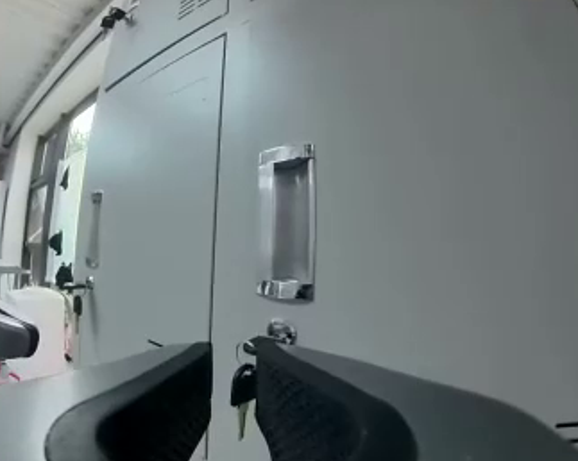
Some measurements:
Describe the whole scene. Two dark gripper jaws reach up from the bottom of the view toward a pale grey metal cabinet. The cabinet has shiny recessed handles and locks with keys hanging from them. On the left there is a window letting in daylight, with a white ceiling above.
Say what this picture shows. It shows a close, low view of a grey metal cabinet with a key in its lock, seen past the dark jaws of a gripper.
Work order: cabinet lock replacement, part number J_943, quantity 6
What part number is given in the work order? The part number is J_943.
Between the handle at 285,222 and the surface at 319,86, how far is it? 4.1 inches
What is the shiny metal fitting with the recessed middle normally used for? It is a handle, used for pulling the door open.
